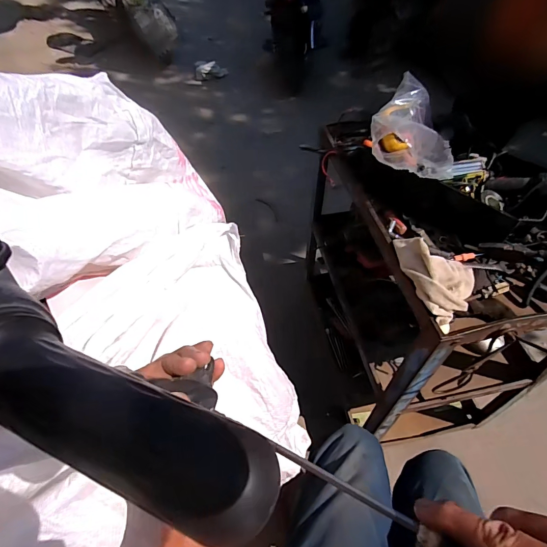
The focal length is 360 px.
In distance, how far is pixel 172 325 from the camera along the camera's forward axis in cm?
39.3

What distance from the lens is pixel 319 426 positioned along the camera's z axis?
3.508 ft

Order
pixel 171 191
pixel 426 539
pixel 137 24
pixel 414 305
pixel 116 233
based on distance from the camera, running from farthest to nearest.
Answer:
pixel 137 24
pixel 414 305
pixel 171 191
pixel 116 233
pixel 426 539

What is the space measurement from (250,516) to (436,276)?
50.2 cm

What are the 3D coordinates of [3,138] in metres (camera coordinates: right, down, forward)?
(-0.209, -0.104, 0.293)

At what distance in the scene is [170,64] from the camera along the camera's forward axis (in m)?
2.255

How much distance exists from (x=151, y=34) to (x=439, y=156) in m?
2.172

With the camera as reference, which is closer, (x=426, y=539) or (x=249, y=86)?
(x=426, y=539)

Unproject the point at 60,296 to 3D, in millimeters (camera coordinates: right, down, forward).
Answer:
(-194, 21, 337)

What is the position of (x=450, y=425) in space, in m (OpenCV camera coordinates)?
(0.517, 0.444, 1.010)

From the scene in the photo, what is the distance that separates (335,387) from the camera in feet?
3.531

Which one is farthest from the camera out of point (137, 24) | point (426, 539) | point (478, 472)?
point (137, 24)

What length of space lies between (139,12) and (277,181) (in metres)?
1.290

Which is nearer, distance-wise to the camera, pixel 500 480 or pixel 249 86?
pixel 500 480

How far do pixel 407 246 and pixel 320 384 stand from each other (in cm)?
66.6

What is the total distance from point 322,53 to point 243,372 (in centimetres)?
257.4

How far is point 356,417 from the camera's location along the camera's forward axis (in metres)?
0.992

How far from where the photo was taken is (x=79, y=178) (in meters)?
0.365

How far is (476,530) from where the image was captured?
18.1 cm

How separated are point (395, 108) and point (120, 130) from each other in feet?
1.588

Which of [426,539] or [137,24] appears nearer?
[426,539]

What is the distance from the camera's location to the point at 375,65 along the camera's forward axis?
2191 millimetres

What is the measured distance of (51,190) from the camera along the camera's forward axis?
0.337 metres
